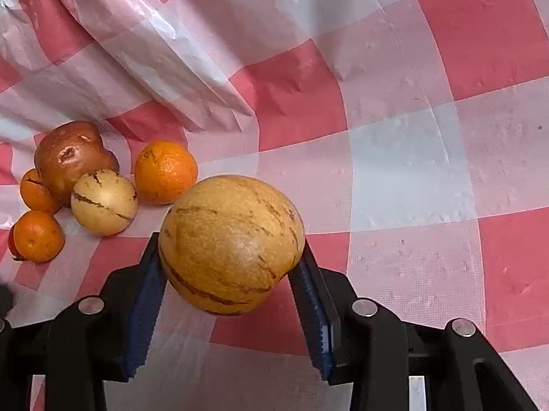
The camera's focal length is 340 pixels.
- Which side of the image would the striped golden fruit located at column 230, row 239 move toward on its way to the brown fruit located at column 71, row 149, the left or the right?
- Left.
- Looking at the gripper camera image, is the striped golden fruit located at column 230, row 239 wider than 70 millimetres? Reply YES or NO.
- NO.
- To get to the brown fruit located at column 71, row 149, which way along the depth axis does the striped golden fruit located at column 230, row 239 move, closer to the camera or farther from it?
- Farther.
